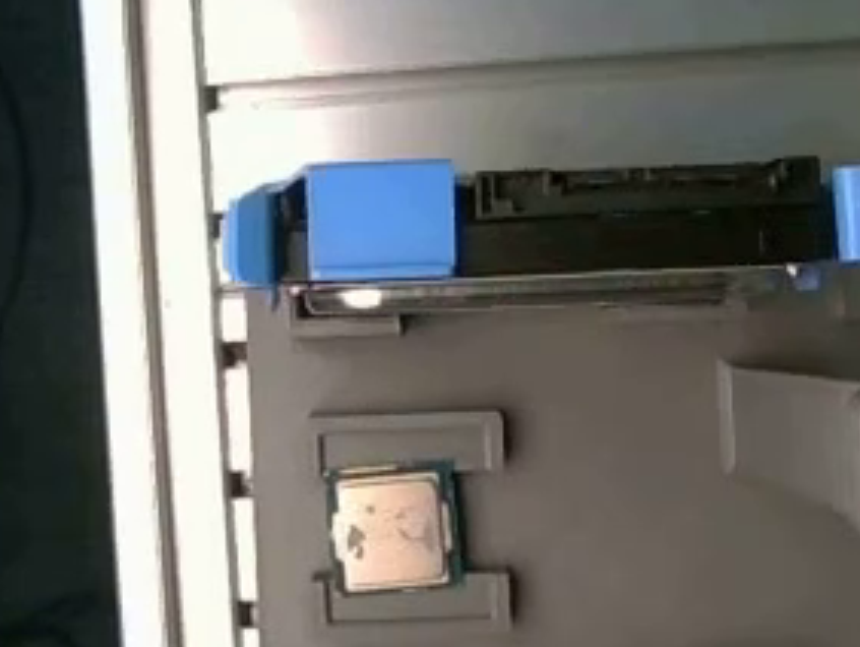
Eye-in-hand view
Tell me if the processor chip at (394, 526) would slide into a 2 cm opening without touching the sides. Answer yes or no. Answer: no
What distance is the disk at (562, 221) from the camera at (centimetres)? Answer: 21.7 cm
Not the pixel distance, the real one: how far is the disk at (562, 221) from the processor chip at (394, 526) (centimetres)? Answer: 16.1 cm
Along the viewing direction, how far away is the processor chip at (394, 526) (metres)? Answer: 0.351 m
